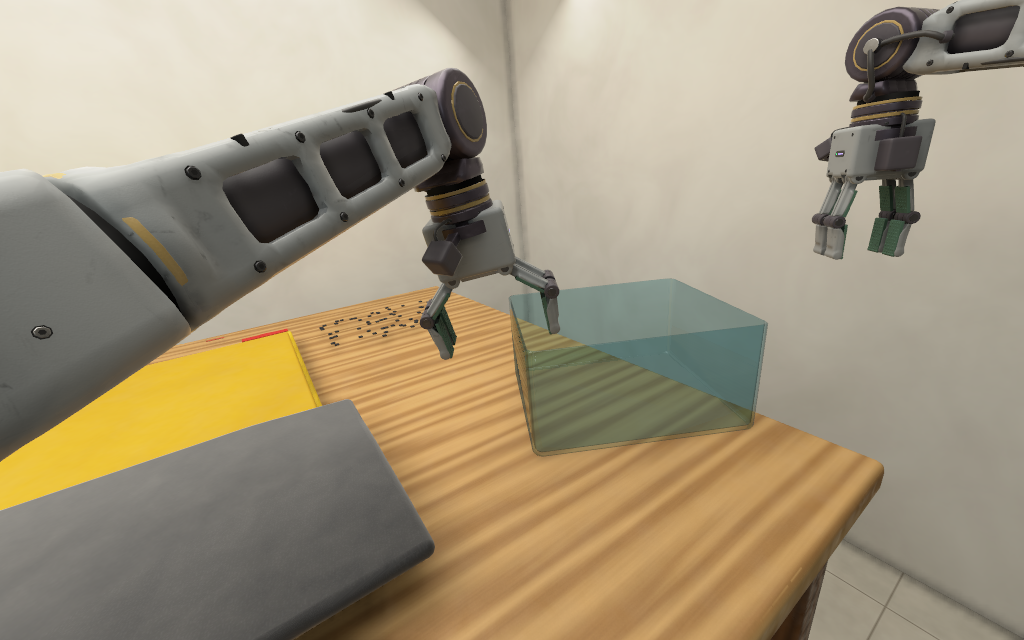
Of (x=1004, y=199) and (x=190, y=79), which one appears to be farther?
(x=190, y=79)

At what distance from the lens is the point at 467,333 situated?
113.3 cm

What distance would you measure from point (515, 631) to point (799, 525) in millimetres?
346

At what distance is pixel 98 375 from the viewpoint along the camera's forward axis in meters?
0.127

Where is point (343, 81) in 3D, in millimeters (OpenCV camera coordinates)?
(-677, -958, 1555)

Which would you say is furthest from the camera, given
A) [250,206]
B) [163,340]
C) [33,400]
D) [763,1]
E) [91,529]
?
[763,1]

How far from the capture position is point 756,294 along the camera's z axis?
124.1 cm

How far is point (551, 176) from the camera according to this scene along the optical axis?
1.890 meters

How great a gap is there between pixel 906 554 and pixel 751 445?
1.015 m

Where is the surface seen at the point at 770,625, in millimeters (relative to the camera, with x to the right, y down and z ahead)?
(245, 289, 366)

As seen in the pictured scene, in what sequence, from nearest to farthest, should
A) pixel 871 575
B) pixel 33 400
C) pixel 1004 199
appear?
pixel 33 400 → pixel 1004 199 → pixel 871 575

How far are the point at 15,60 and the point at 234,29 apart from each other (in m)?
0.577

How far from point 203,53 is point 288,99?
0.261 meters

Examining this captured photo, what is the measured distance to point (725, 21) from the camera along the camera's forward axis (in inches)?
44.06

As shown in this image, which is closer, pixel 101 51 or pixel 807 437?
pixel 807 437

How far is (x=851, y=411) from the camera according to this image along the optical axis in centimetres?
110.8

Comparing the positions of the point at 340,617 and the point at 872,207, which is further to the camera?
the point at 872,207

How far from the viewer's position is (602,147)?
1.594 m

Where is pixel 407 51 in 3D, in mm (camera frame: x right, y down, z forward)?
(-448, -1151, 1660)

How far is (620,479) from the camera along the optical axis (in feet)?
1.778

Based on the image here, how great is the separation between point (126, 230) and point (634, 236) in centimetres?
159.9

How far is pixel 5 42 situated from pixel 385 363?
141.5cm

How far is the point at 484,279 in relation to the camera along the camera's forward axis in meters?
2.138
